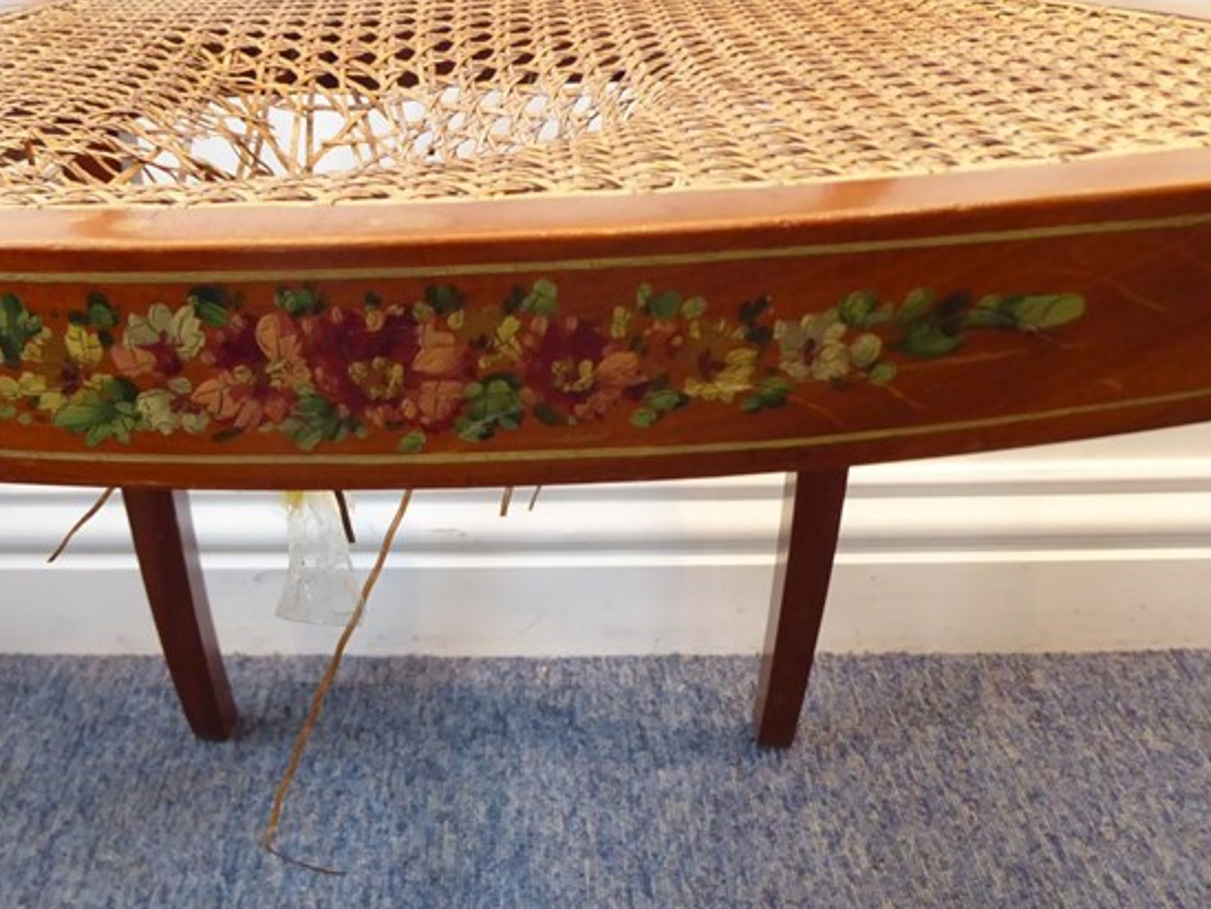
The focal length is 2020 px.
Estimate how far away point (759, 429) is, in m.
0.52
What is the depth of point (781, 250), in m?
0.50
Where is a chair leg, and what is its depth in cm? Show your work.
Location: (797, 599)
Edges: (770, 746), (821, 468)
Size in pixels = √((821 - 770)² + (746 - 468)²) = 283 px
Actual size ≈ 12.5 cm
Depth = focal length × actual size / size in pixels = 2020 × 12.5 / 283 = 89.2 cm
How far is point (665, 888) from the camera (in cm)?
88.7
